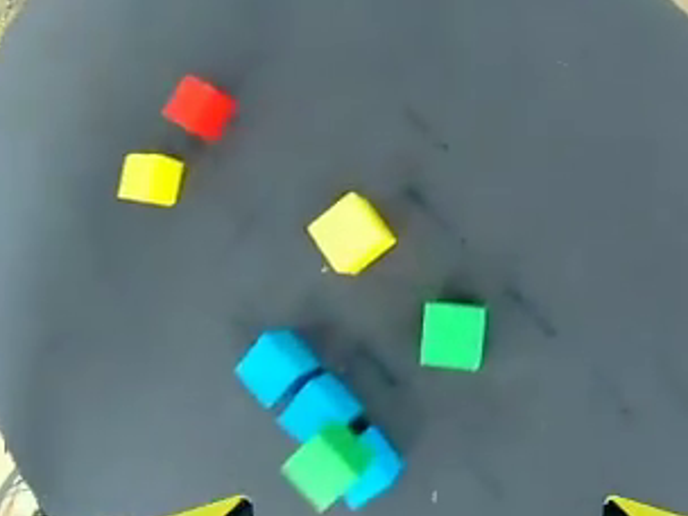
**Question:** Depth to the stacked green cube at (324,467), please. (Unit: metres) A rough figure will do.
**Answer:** 0.21 metres.

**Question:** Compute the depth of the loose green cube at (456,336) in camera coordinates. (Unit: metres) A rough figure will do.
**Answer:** 0.23 metres.

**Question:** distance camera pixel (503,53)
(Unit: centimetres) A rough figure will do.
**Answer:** 26 centimetres.

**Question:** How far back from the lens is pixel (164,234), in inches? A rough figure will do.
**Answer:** 13 inches.

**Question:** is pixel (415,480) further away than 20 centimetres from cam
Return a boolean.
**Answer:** True

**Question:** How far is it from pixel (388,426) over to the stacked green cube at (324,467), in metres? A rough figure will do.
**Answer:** 0.06 metres.

